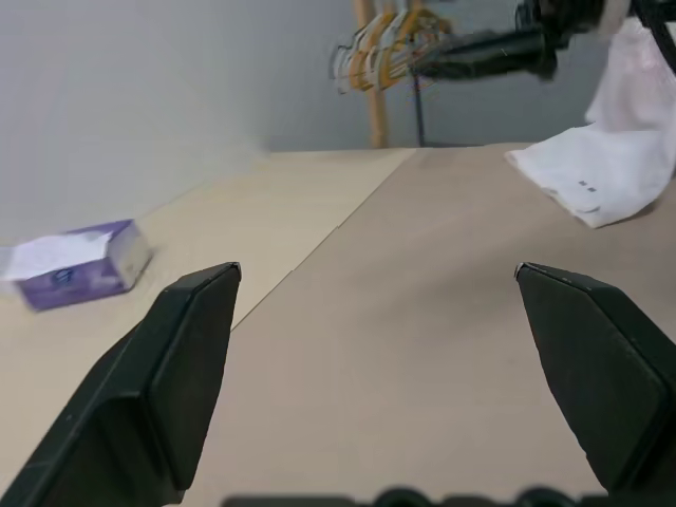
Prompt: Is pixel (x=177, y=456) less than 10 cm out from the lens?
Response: Yes

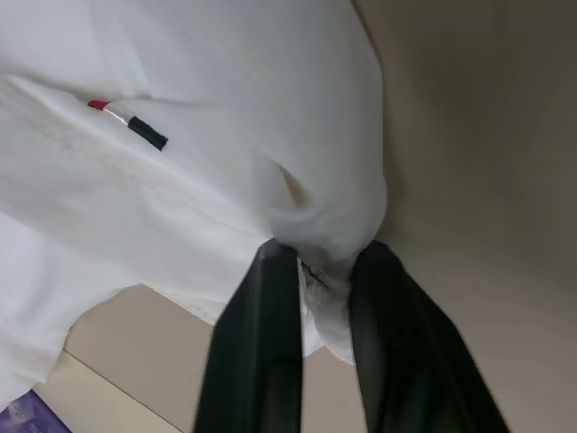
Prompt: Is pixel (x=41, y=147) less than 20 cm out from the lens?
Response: Yes

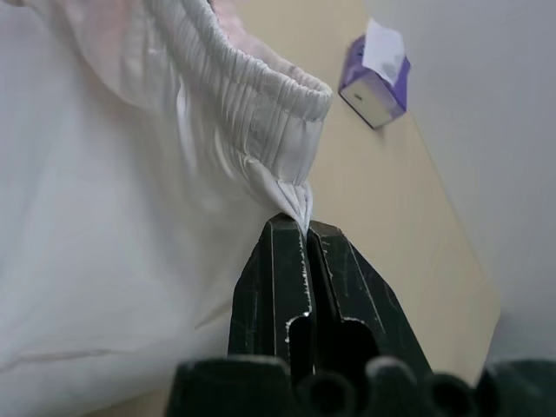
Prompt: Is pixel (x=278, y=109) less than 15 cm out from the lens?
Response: Yes

